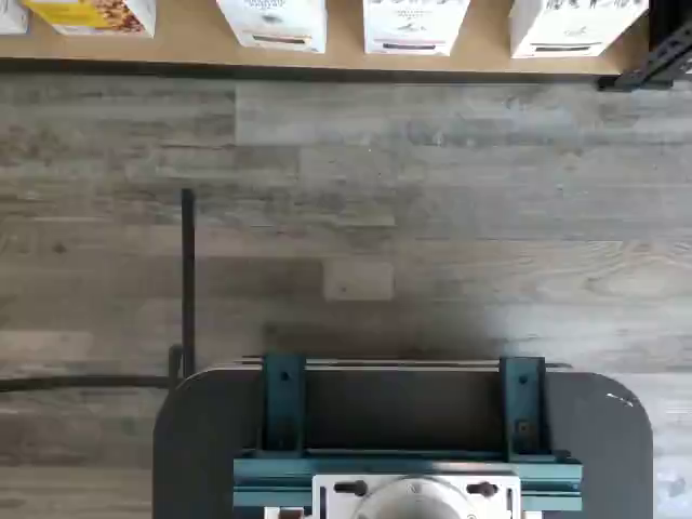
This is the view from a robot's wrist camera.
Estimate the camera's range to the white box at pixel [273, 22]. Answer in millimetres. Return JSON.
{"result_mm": 803}
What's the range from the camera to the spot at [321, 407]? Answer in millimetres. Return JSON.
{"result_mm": 620}
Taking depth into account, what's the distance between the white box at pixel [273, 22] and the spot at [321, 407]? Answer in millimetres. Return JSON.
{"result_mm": 476}
